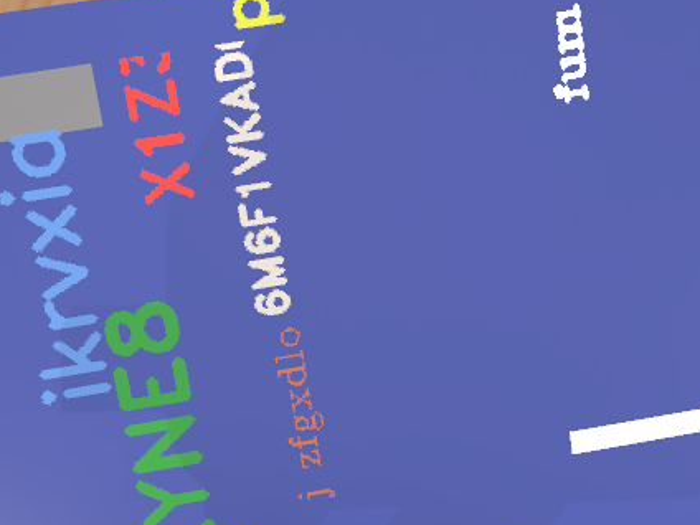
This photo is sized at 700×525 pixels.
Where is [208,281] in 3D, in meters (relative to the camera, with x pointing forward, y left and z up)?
(0.128, 0.022, -0.003)

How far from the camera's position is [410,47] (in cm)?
12.9

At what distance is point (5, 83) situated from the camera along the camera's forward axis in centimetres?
12.2

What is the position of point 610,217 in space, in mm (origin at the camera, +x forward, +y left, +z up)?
(135, -41, 7)

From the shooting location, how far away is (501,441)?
13.6cm

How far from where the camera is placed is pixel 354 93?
128mm

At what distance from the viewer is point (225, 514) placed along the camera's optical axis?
0.132 m

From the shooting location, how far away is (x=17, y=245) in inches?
4.90

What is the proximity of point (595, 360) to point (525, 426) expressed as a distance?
16mm

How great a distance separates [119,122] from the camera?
0.125 meters

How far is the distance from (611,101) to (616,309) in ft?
0.108

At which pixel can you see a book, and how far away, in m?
[307, 335], 0.131 m

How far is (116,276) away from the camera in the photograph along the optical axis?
0.415 ft
